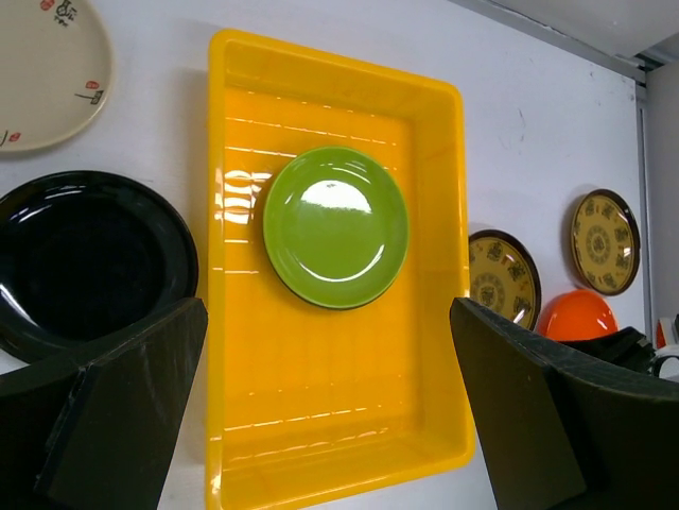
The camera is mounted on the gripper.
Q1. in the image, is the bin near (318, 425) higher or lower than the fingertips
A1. lower

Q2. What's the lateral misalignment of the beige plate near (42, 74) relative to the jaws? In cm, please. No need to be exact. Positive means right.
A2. -22

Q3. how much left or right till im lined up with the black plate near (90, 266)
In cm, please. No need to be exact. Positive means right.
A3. -19

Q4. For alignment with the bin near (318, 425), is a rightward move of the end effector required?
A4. no

